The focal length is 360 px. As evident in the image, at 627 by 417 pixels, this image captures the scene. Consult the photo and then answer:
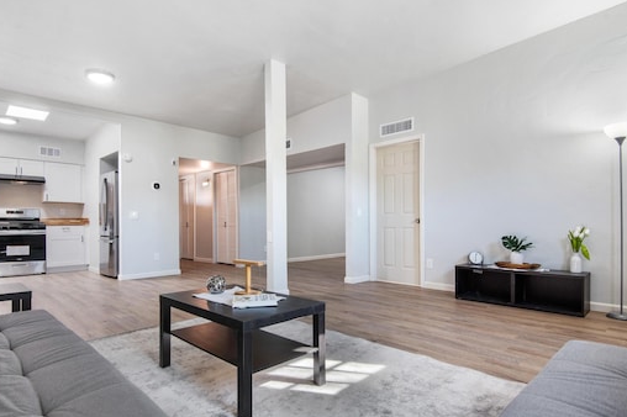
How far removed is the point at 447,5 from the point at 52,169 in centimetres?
731

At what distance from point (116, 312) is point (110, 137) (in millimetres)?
3857

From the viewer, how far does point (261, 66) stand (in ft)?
14.6

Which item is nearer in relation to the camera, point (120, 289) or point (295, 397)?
point (295, 397)

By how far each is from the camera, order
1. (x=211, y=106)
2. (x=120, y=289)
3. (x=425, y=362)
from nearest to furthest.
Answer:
(x=425, y=362) → (x=120, y=289) → (x=211, y=106)

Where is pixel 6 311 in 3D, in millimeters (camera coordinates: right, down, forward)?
(-3195, 1074, 3581)

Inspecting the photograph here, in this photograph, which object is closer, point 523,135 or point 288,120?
point 523,135

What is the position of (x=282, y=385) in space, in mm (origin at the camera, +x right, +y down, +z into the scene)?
(-176, 984, 1944)

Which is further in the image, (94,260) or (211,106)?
(94,260)

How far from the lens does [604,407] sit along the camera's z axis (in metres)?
1.02

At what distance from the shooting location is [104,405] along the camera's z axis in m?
0.96

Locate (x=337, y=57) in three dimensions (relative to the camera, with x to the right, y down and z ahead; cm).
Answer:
(27, -173, 428)

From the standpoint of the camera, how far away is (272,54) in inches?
164

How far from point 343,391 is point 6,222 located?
7.26 m

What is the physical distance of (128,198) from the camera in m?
5.90

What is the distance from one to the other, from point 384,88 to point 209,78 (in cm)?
243

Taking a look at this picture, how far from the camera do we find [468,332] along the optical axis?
9.52ft

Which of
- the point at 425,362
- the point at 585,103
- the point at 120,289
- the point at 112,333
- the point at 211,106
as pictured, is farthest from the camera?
the point at 211,106

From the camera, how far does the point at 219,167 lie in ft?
26.5

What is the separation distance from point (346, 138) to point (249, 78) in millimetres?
1622

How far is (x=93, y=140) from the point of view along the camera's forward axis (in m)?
6.92

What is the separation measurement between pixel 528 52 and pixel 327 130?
273 centimetres

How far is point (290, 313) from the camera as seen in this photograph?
180 centimetres
